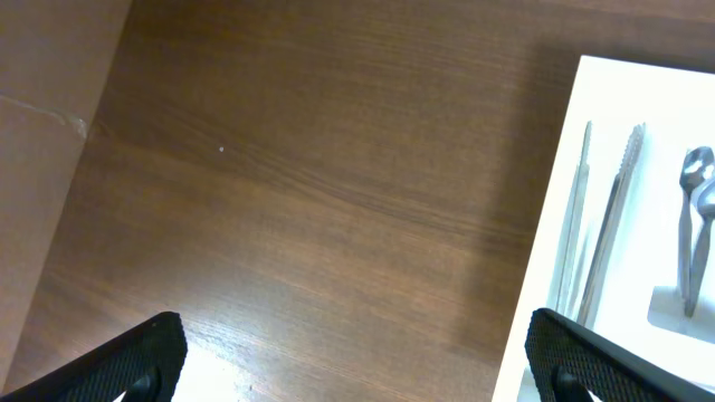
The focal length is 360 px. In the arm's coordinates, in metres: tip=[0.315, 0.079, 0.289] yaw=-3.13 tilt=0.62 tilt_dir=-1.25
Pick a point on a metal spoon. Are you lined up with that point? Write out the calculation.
Metal spoon: at (696, 172)
Going straight down, the gripper lands at: (417, 269)
Offset right in the image ≈ 0.255 m
Offset up in the image ≈ 0.092 m
Image right, in the arm's axes = (cos(yaw), sin(yaw)) = (cos(-3.13), sin(-3.13)) = (-1.000, -0.012)
Image up, in the arm's axes = (-sin(yaw), cos(yaw)) = (0.012, -1.000)
Move = offset right * image right + offset up * image up = 0.255 * (-1.000, -0.012) + 0.092 * (0.012, -1.000) = (-0.254, -0.095) m
Target = tip + move = (0.315, 0.079) + (-0.254, -0.095) = (0.061, -0.016) m
Distance to move = sqrt((-0.254)^2 + (-0.095)^2) = 0.271 m
Lined up (within 0.02 m)? 0.271 >= 0.02, so no
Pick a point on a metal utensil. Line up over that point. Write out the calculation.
Metal utensil: at (621, 180)
Going straight down, the gripper lands at: (417, 269)
Offset right in the image ≈ 0.198 m
Offset up in the image ≈ 0.089 m
Image right, in the arm's axes = (cos(yaw), sin(yaw)) = (cos(-3.13), sin(-3.13)) = (-1.000, -0.012)
Image up, in the arm's axes = (-sin(yaw), cos(yaw)) = (0.012, -1.000)
Move = offset right * image right + offset up * image up = 0.198 * (-1.000, -0.012) + 0.089 * (0.012, -1.000) = (-0.197, -0.091) m
Target = tip + move = (0.315, 0.079) + (-0.197, -0.091) = (0.118, -0.012) m
Distance to move = sqrt((-0.197)^2 + (-0.091)^2) = 0.217 m
Lined up before moving (within 0.02 m)? 0.217 >= 0.02, so no
